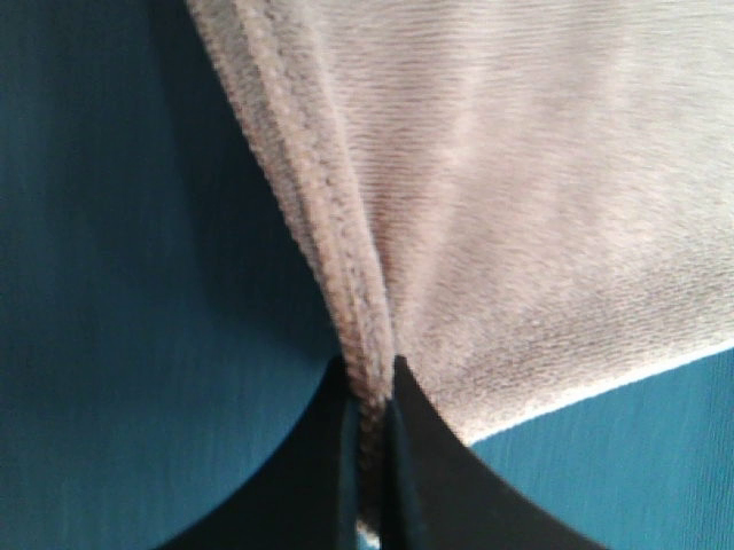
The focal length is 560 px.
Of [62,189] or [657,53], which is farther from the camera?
[657,53]

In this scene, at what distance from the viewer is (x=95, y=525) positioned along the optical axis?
12.0 cm

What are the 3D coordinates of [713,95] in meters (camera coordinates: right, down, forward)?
(0.089, -0.039, 0.146)

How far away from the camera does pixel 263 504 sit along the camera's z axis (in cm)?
6.8

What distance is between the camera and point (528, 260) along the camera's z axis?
13.6 centimetres

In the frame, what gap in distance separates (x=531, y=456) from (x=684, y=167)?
88mm

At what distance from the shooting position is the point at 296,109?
109 millimetres

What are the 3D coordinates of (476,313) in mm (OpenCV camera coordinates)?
(26, 15, 133)

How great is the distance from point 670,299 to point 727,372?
0.06 meters

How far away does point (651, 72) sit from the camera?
14.0cm

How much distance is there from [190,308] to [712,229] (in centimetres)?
13.4

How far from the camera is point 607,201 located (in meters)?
0.14

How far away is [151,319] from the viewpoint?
112 mm

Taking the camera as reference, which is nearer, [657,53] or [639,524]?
[657,53]

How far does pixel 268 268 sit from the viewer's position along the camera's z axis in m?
0.12

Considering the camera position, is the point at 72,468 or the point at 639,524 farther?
the point at 639,524

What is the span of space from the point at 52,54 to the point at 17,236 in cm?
3.2

